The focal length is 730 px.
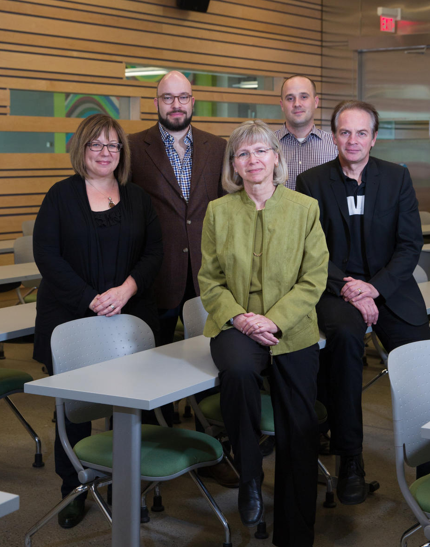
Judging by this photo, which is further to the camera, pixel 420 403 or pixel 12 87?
pixel 12 87

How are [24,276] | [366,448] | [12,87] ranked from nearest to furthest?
[366,448]
[24,276]
[12,87]

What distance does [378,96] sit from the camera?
37.1ft

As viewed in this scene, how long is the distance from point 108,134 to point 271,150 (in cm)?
90

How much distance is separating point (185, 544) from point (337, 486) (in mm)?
719

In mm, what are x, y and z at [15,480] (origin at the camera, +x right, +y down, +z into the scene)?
(-1073, 1109, 3925)

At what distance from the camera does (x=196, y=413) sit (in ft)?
11.2

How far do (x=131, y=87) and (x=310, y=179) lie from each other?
579cm

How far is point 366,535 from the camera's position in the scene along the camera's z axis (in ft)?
10.5

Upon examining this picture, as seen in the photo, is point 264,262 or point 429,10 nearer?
point 264,262

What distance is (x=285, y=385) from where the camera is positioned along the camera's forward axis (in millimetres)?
2921

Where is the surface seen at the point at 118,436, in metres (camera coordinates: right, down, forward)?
(-0.34, 0.58, 2.58)

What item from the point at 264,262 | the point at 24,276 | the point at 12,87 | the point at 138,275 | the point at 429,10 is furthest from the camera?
the point at 429,10

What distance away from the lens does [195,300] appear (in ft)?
12.2

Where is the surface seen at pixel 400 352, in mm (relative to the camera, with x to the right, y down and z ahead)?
(646, 276, 2522)

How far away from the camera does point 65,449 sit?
2.89 m

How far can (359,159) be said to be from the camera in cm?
362

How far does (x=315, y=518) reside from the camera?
328 cm

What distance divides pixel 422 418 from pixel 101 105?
23.4 feet

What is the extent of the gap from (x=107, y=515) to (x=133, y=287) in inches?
45.4

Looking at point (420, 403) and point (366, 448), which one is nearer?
point (420, 403)

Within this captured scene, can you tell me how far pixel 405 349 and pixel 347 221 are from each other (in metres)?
1.21

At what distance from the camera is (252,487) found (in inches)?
110
